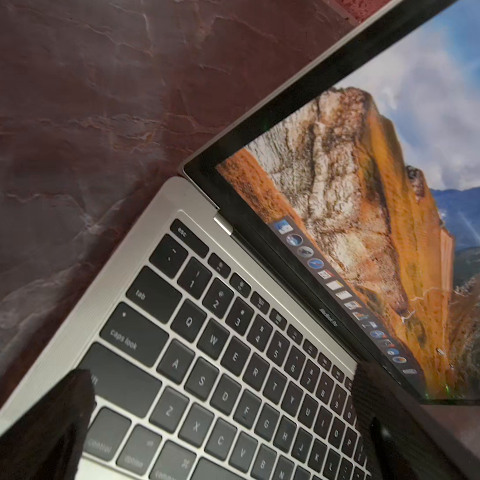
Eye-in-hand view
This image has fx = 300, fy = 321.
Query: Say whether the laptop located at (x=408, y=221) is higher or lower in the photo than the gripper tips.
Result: higher
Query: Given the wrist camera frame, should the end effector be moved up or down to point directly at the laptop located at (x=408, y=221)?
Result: up
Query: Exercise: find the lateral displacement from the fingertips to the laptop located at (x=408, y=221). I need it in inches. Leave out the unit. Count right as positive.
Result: 3.6
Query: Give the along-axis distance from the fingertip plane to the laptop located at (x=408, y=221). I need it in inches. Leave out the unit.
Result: 2.7
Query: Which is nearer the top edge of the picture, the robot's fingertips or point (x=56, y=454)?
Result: the robot's fingertips
